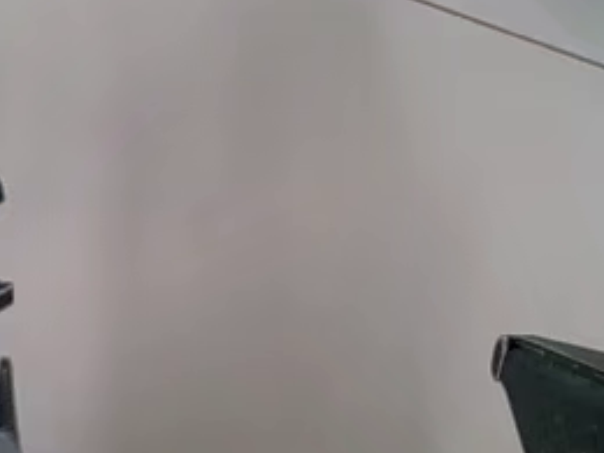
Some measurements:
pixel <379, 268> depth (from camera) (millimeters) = 275
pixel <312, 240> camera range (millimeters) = 288
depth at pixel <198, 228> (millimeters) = 304
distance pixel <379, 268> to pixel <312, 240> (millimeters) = 25
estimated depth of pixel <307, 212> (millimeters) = 294
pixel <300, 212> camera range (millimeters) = 295
